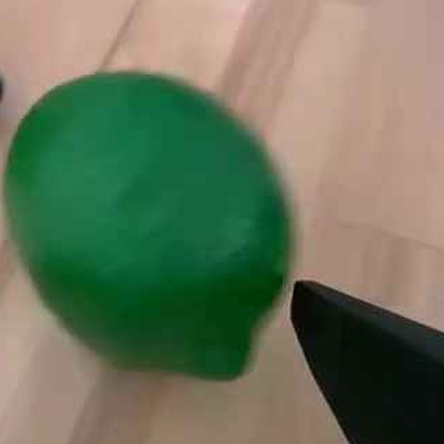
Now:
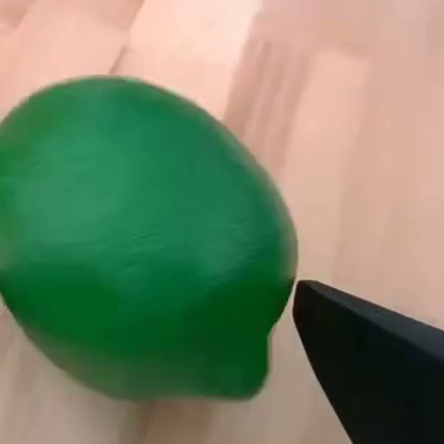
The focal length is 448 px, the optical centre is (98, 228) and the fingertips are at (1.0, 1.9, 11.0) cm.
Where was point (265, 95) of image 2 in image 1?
[270, 39]
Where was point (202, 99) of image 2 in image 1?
[210, 42]
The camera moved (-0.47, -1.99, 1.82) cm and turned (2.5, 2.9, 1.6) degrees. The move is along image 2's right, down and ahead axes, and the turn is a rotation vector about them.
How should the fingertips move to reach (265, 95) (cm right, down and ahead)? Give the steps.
In image 1: (270, 39)
Lens distortion: small
Without the rotation = (270, 39) rotated by (-2.5, -2.9, -1.6) degrees = (237, 60)
Parallax in y = 60 - 95 = -35 px
Pixels from centre = 60 - 228 = -168 px
Depth = (focal length × move down - pixels from centre × move ahead) / parallax = (448 × (-1.99) - (-168) × 1.82) / (-35) = (-891.52 - (-305.76)) / (-35) = -585.76 / (-35) = 16.7 cm
Right of the camera = (x - centre x) × depth / focal length = (265 - 98) × 16.7 / 448 = 6.2 cm
Down from the camera = (y - centre y) × depth / focal length = (95 - 228) × 16.7 / 448 = -5.0 cm
Offset = (right, down, depth) - fingertips = (6.2, -5.0, 16.7) - (1.0, 1.9, 11.0) = (5.2, -6.9, 5.7) cm
Would closing now pinch that exact spot? no
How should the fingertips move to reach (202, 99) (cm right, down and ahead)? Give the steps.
In image 1: (210, 42)
Lens distortion: small
Without the rotation = (210, 42) rotated by (-2.5, -2.9, -1.6) degrees = (180, 64)
Parallax in y = 64 - 99 = -35 px
Pixels from centre = 64 - 228 = -164 px
Depth = (focal length × move down - pixels from centre × move ahead) / parallax = (448 × (-1.99) - (-164) × 1.82) / (-35) = (-891.52 - (-298.48)) / (-35) = -593.04 / (-35) = 16.9 cm
Right of the camera = (x - centre x) × depth / focal length = (202 - 98) × 16.9 / 448 = 3.9 cm
Down from the camera = (y - centre y) × depth / focal length = (99 - 228) × 16.9 / 448 = -4.9 cm
Offset = (right, down, depth) - fingertips = (3.9, -4.9, 16.9) - (1.0, 1.9, 11.0) = (2.9, -6.8, 5.9) cm
Would closing now pinch that exact spot? no
